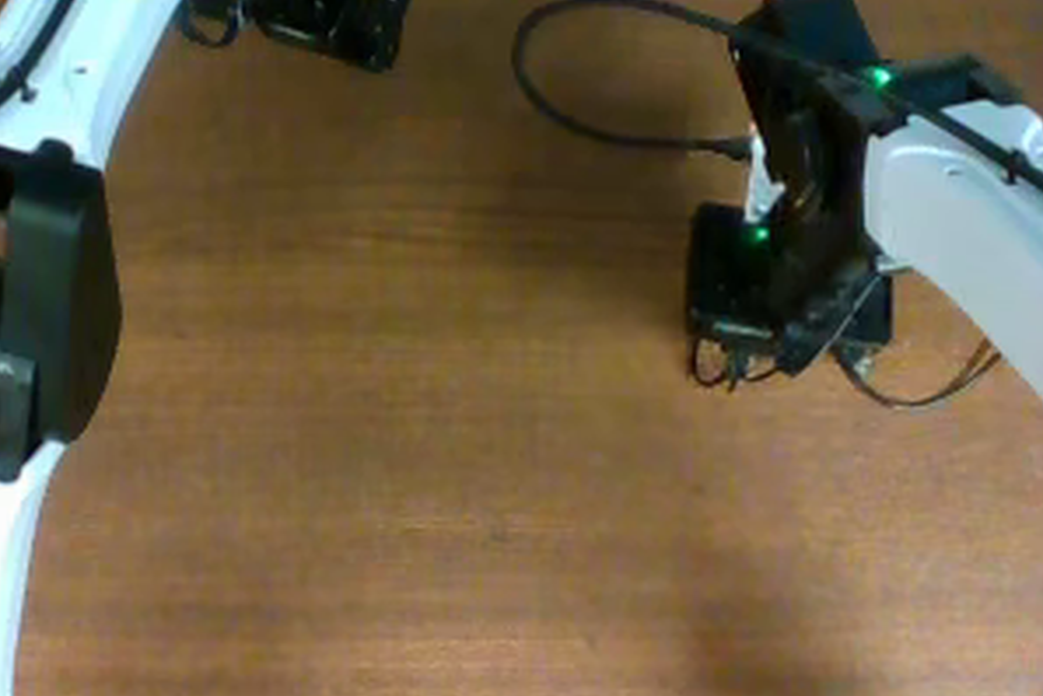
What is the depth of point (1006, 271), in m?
0.552
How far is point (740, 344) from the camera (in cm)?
80.7
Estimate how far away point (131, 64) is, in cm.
61.7
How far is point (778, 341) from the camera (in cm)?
79.7
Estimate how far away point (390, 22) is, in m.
0.839
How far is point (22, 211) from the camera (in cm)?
54.5
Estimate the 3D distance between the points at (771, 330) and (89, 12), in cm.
38.9
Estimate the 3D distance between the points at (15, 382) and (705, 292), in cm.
37.0
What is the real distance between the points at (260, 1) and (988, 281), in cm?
39.9
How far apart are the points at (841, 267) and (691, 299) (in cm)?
9.0
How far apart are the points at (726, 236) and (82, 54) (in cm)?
37.7
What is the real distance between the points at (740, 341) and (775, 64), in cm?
14.6
